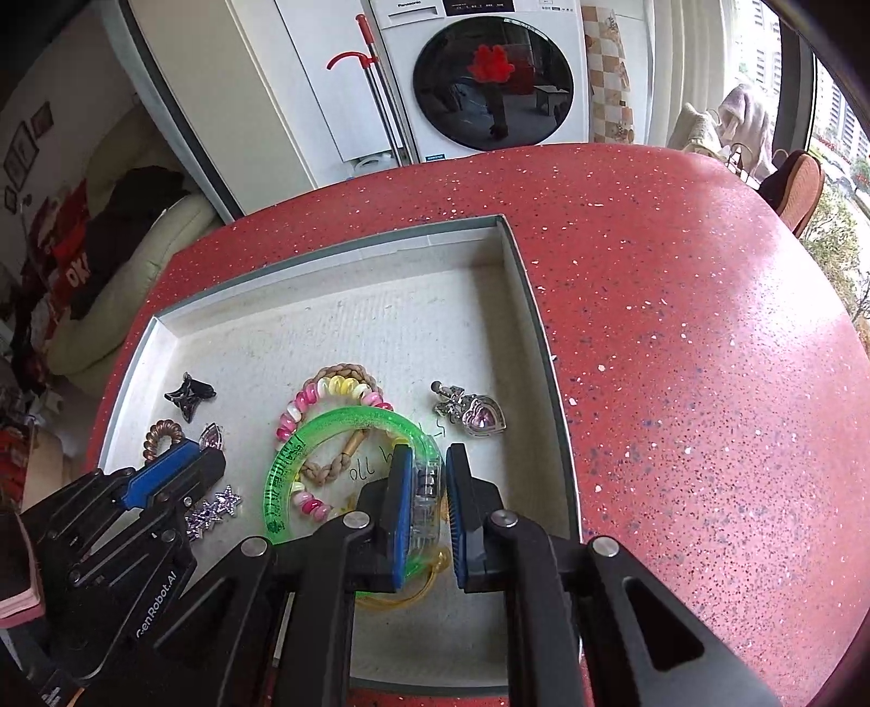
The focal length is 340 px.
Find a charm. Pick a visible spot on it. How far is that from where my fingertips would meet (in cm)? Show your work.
Where the fingertips would meet: pixel (428, 464), depth ~ 12.9 cm
Charm: pixel (478, 413), depth ~ 14.0 cm
Forward = object depth - fingertip depth = 14.0 - 12.9 = 1.1 cm
Right of the fingertips ~ 2.1 cm
Down from the fingertips ~ -1.9 cm
Distance = sqrt(forward**2 + right**2 + down**2) = sqrt(1.1**2 + 2.1**2 + (-1.9)**2) = 3.0 cm
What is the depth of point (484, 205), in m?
0.234
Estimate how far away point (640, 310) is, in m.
0.157
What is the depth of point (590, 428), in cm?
13.4
